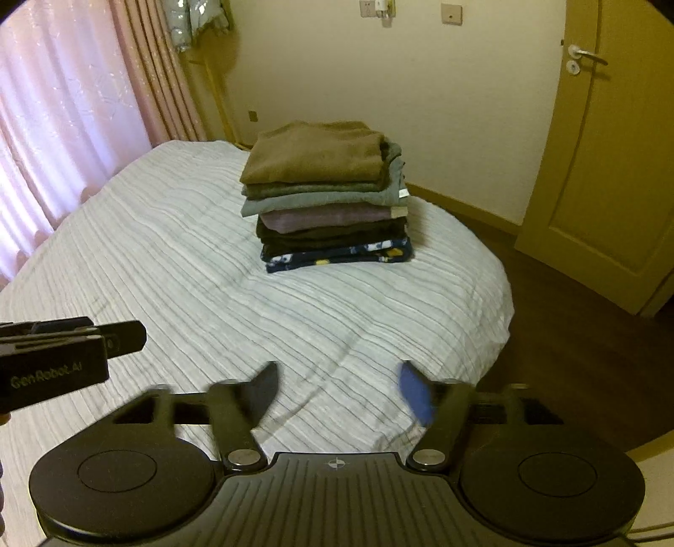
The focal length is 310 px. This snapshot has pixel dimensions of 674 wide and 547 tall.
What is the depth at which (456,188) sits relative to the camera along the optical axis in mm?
1432

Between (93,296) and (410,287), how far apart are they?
761 mm

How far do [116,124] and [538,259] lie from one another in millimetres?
2370

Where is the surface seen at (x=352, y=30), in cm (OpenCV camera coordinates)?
(11.8, -116.8, 110.3)

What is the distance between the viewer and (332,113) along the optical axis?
1562 mm

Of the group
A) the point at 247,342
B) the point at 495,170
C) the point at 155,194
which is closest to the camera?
the point at 247,342

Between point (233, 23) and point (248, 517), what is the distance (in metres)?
2.193

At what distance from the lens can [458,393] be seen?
0.080m

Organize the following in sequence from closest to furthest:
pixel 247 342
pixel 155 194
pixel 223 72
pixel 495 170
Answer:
pixel 247 342, pixel 155 194, pixel 495 170, pixel 223 72

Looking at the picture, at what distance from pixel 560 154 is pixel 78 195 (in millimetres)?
2323

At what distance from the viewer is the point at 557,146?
0.849m

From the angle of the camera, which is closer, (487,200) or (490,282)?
(490,282)

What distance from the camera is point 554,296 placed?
1103 millimetres

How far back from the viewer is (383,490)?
1.78 inches

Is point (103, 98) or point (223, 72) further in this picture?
point (223, 72)

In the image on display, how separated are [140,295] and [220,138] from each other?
1.848 m

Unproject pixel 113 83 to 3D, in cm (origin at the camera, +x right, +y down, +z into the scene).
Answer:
(-119.6, -109.3, 115.1)

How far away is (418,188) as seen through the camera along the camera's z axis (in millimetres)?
1596

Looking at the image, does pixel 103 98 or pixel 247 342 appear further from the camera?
pixel 103 98

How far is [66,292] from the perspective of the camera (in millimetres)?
659

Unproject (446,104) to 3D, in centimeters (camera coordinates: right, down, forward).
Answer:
(52.6, -77.4, 113.7)

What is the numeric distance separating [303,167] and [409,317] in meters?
0.320

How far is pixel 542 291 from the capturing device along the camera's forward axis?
1.131m
